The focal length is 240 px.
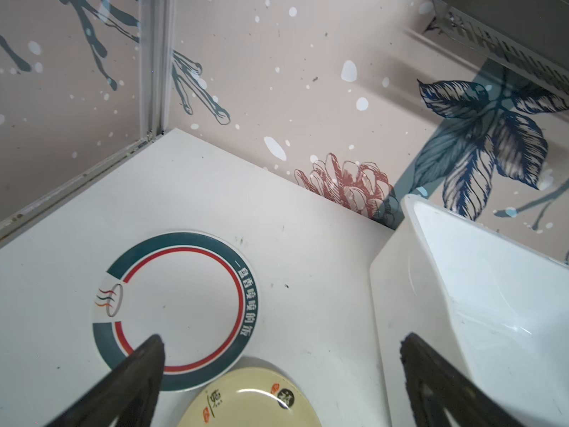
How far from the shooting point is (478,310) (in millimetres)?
478

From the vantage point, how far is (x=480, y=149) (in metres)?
0.477

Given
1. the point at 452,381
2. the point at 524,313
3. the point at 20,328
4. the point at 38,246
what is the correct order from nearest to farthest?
1. the point at 452,381
2. the point at 20,328
3. the point at 38,246
4. the point at 524,313

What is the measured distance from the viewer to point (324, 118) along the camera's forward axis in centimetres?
49.0

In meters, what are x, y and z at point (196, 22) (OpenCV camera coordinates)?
(-0.162, -0.326, 0.428)

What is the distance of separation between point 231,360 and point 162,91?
49.4cm

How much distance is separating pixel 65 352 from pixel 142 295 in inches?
2.98

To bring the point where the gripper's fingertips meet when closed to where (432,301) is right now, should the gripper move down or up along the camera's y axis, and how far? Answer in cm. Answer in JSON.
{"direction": "down", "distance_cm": 3.7}

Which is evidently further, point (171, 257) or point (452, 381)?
point (171, 257)

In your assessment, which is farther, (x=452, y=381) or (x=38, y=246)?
(x=38, y=246)

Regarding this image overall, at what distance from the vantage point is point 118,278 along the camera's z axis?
0.273 m

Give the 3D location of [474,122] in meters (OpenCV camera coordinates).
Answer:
(0.357, -0.161, 0.453)

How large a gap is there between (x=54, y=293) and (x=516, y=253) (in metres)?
0.656

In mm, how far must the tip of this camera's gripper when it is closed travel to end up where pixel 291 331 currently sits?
243

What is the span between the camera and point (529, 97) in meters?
0.418

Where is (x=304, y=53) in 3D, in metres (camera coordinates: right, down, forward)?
(0.036, -0.273, 0.433)

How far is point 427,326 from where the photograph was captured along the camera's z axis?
0.255 metres

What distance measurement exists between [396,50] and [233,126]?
13.32 inches

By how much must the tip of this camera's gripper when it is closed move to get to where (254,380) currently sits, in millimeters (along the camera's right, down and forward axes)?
(-30, 115, 160)

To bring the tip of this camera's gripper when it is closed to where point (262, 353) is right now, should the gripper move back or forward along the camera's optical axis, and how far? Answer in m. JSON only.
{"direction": "forward", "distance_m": 0.192}

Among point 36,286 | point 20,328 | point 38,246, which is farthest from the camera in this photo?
point 38,246

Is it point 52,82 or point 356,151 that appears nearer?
point 52,82

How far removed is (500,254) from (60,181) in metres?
0.741

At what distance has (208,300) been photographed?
30.6 centimetres

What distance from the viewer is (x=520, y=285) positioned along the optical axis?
448 mm

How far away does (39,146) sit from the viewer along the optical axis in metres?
0.325

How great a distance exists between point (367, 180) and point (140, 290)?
47.3 cm
